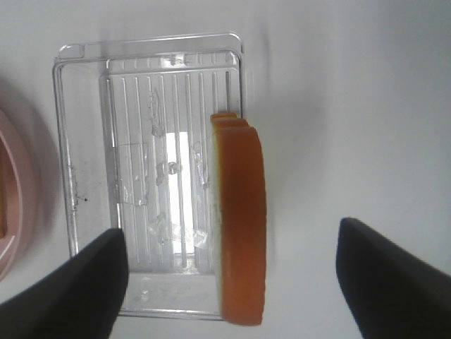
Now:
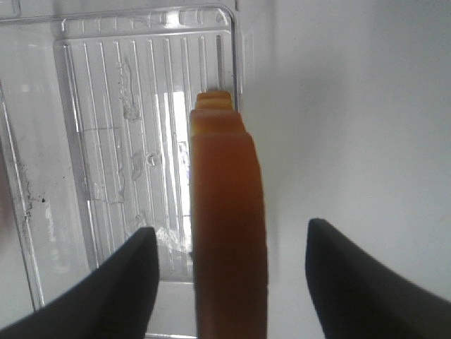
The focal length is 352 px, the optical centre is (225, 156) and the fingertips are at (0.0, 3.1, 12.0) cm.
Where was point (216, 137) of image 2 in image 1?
[230, 129]
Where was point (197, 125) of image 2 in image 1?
[215, 125]
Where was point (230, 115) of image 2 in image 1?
[239, 120]
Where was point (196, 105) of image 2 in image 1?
[210, 121]
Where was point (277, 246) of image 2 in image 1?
[274, 242]
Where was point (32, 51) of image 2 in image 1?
[82, 83]
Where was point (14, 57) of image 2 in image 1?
[68, 88]
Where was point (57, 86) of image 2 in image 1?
[100, 111]
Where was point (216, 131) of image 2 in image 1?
[230, 126]
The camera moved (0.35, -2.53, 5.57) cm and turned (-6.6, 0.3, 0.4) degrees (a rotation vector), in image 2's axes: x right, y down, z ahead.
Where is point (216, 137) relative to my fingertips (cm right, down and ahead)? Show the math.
Match in image 1: (230, 129)
Lens distortion: small
Without the rotation = (230, 129) rotated by (6.6, -0.3, -0.4) degrees = (228, 88)
Parallax in y = 88 - 137 = -49 px
Pixels from centre = 88 - 156 = -68 px
Depth = (focal length · move down - pixels from centre · move ahead) / parallax = (352 · (-2.53) - (-68) · 5.57) / (-49) = (-890.56 - (-378.76)) / (-49) = -511.8 / (-49) = 10.4 cm
Right of the camera = (x - centre x) · depth / focal length = (216 - 225) · 10.4 / 352 = -0.3 cm
Down from the camera = (y - centre y) · depth / focal length = (137 - 156) · 10.4 / 352 = -0.6 cm
From the fingertips = (right, down, depth) - fingertips = (-0.3, -0.6, 10.4) - (0.0, 3.1, 12.0) = (-0.3, -3.7, -1.6) cm
Would the fingertips close on that exact spot? no
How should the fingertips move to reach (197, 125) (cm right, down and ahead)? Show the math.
Match in image 1: (215, 125)
Lens distortion: small
Without the rotation = (215, 125) rotated by (6.6, -0.3, -0.4) degrees = (213, 84)
Parallax in y = 84 - 125 = -41 px
Pixels from centre = 84 - 156 = -72 px
Depth = (focal length · move down - pixels from centre · move ahead) / parallax = (352 · (-2.53) - (-72) · 5.57) / (-41) = (-890.56 - (-401.04)) / (-41) = -489.52 / (-41) = 11.9 cm
Right of the camera = (x - centre x) · depth / focal length = (197 - 225) · 11.9 / 352 = -0.9 cm
Down from the camera = (y - centre y) · depth / focal length = (125 - 156) · 11.9 / 352 = -1.0 cm
From the fingertips = (right, down, depth) - fingertips = (-0.9, -1.0, 11.9) - (0.0, 3.1, 12.0) = (-0.9, -4.1, -0.1) cm
Would the fingertips close on that exact spot? no
